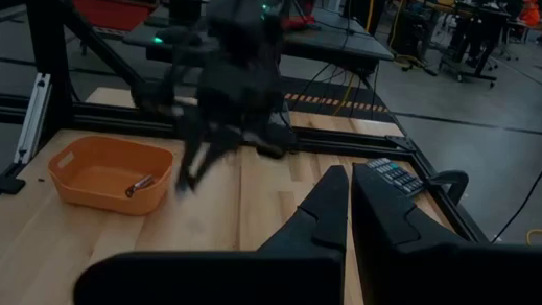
1. So how far away from us is the orange tray at (100,165) in this picture? Answer in a sentence.
Relative to the camera, the orange tray at (100,165) sits at a depth of 54.4 centimeters.
2. Quick question, how long is the orange tray at (100,165)? Answer in a sentence.
The longest side of the orange tray at (100,165) is approximately 16.5 centimeters.
